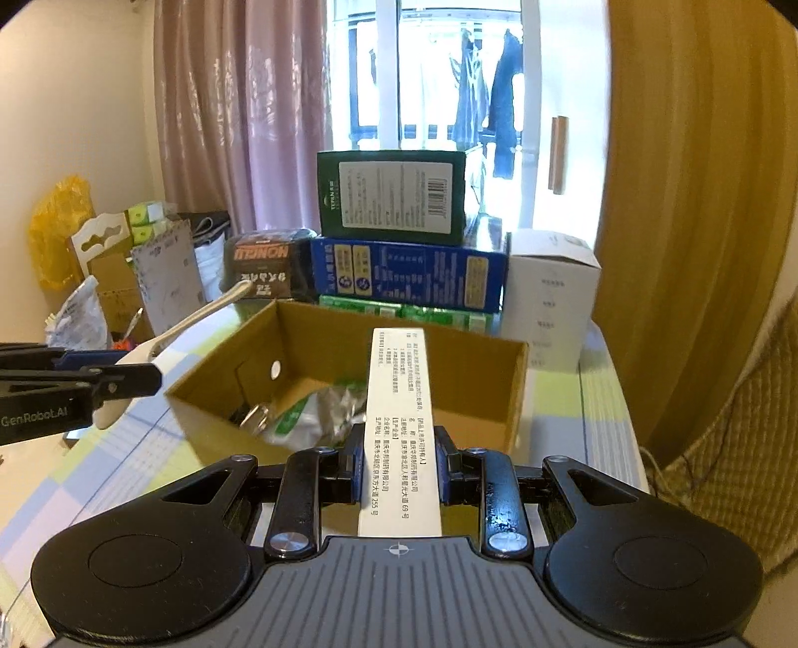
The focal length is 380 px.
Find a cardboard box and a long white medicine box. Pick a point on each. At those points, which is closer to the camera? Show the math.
Cardboard box: at (469, 379), depth ≈ 44.6 cm
Long white medicine box: at (399, 424), depth ≈ 12.5 cm
Depths: 12.5 < 44.6
Answer: long white medicine box
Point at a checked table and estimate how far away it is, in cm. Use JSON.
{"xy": [599, 389], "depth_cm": 51.5}
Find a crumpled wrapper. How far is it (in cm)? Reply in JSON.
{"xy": [309, 414], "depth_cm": 40.1}
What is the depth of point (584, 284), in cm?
46.8
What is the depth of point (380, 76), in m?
1.334
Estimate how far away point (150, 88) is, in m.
1.340
